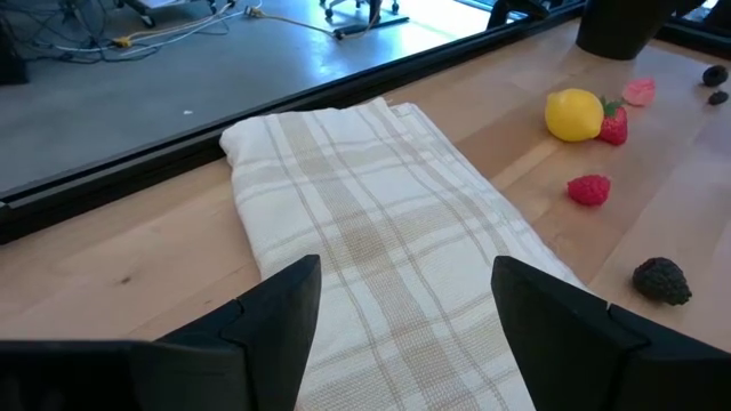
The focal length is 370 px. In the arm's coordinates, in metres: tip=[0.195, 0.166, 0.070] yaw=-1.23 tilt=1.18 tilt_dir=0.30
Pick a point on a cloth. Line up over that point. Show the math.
Cloth: at (377, 241)
Spot straight below the gripper: (374, 383)
Offset right in the image ≈ 0.001 m
Offset up in the image ≈ 0.081 m
Image right, in the arm's axes = (cos(yaw), sin(yaw)) = (cos(-1.23), sin(-1.23)) = (0.334, -0.942)
Image up, in the arm's axes = (-sin(yaw), cos(yaw)) = (0.942, 0.334)
Move = offset right × image right + offset up × image up = 0.001 × (0.334, -0.942) + 0.081 × (0.942, 0.334) = (0.077, 0.026) m
Target = tip + move = (0.195, 0.166) + (0.077, 0.026) = (0.272, 0.192) m
Distance to move = √(0.077² + 0.026²) = 0.081 m
Lined up to begin with (within 0.02 m)? 0.081 ≥ 0.02, so no
